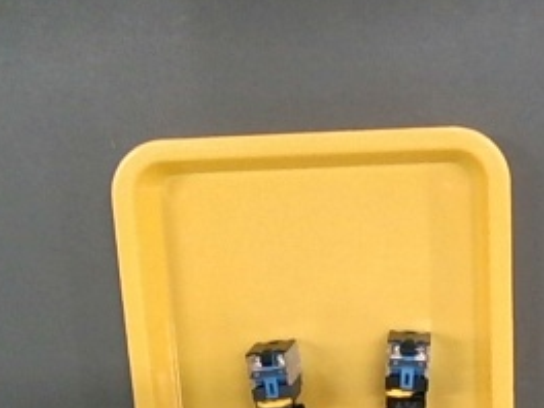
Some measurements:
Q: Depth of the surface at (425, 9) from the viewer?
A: approx. 53.6 centimetres
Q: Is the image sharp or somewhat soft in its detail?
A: The image is somewhat soft, with limited fine detail.
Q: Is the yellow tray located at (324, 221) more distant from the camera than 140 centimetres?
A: no
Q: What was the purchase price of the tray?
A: The price of the tray cannot be determined from the photo.
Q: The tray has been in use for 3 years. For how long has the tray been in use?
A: 3 years.
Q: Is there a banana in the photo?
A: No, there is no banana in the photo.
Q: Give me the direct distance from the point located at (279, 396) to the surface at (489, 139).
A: approx. 21.9 centimetres
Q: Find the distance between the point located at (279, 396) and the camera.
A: approx. 53.1 centimetres
